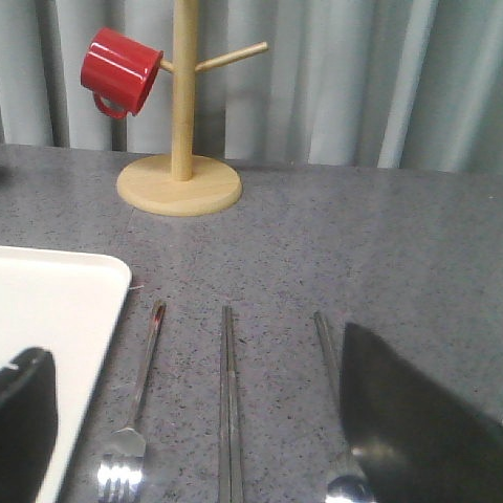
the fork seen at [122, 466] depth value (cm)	30.0
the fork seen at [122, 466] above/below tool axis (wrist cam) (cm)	down by 15.7
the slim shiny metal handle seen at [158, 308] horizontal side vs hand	left
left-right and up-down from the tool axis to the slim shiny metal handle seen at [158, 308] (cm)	left by 3.2, then down by 13.0
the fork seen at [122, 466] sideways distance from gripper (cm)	left by 4.4
